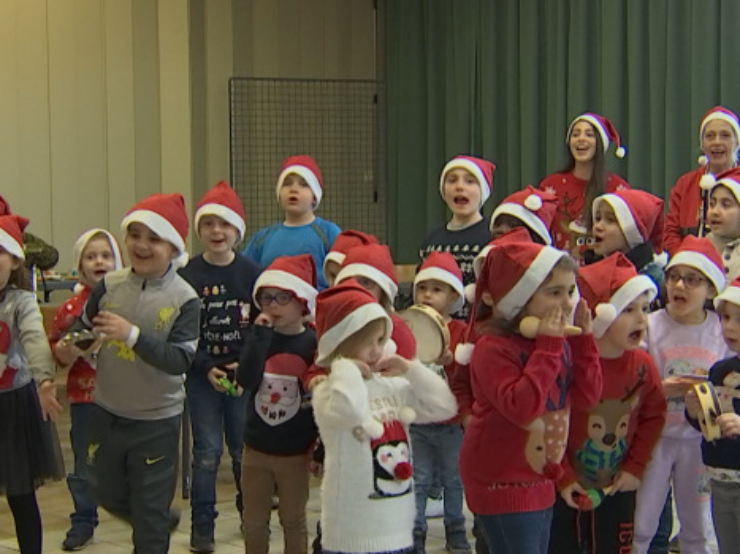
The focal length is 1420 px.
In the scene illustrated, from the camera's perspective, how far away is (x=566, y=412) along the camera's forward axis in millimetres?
3347

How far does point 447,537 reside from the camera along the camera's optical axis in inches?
196

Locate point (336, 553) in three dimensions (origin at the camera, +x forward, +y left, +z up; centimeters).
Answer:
(321, 7, -62)

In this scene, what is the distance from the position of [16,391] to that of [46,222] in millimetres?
5076

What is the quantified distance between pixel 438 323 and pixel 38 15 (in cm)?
587

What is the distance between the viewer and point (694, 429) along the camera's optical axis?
4.13 m

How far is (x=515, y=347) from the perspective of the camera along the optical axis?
3.28 metres

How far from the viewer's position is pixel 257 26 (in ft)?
32.6

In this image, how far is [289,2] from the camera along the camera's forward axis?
33.0 ft

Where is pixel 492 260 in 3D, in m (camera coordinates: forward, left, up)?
(3.31, -0.28, 0.04)

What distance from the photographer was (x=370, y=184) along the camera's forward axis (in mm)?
10336

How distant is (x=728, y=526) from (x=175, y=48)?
662 cm

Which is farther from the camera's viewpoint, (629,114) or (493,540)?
(629,114)

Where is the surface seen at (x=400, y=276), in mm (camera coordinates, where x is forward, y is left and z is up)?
(7436, -158, 4)

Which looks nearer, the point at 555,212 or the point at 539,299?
the point at 539,299

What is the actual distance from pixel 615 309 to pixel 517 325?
1.57ft

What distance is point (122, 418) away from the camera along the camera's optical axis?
4210 millimetres

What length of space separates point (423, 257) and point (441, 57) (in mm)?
5092

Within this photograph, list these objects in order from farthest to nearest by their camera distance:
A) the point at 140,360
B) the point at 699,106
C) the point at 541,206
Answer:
1. the point at 699,106
2. the point at 541,206
3. the point at 140,360

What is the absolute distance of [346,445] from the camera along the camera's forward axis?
3.19 meters

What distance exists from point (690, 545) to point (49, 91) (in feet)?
20.3

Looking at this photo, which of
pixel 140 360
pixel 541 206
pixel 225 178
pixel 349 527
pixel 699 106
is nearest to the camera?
pixel 349 527

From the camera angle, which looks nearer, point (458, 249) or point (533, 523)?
point (533, 523)
